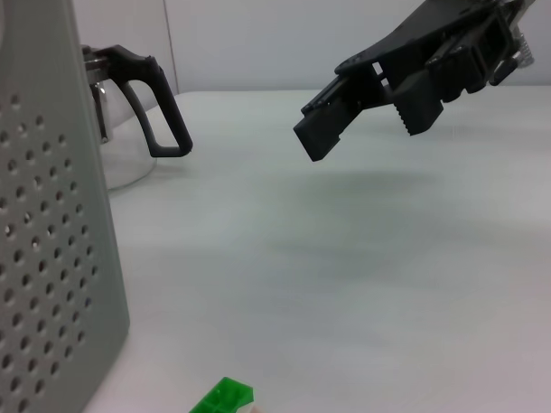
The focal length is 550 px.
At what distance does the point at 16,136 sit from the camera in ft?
0.642

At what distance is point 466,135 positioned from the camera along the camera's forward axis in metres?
0.561

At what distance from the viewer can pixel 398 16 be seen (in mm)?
770

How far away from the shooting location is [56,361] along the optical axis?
0.723 feet

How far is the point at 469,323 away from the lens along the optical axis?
287 mm

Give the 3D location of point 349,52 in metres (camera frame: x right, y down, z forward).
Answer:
(0.107, -0.224, 0.807)

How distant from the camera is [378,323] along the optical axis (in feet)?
0.958

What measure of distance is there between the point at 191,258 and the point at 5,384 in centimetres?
18.4

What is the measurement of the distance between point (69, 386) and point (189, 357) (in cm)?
6.5

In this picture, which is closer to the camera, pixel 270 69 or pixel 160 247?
pixel 160 247

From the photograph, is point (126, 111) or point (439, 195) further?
point (126, 111)

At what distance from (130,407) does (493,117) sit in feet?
1.650

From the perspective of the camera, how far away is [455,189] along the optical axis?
441 millimetres

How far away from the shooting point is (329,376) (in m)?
0.259

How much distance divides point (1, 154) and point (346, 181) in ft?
1.067

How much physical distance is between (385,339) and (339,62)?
60.6 cm

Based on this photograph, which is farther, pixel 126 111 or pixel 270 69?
pixel 270 69

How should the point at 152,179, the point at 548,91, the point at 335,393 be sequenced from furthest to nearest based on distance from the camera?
the point at 548,91 → the point at 152,179 → the point at 335,393

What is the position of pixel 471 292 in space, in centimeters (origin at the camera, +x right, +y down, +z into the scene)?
(10.9, 4.8, 31.1)

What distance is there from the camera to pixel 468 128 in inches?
22.81

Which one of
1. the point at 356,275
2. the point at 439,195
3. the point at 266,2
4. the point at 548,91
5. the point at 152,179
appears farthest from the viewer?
the point at 266,2

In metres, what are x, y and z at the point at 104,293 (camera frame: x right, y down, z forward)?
(-0.079, 0.040, 0.256)

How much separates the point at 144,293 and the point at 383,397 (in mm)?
161
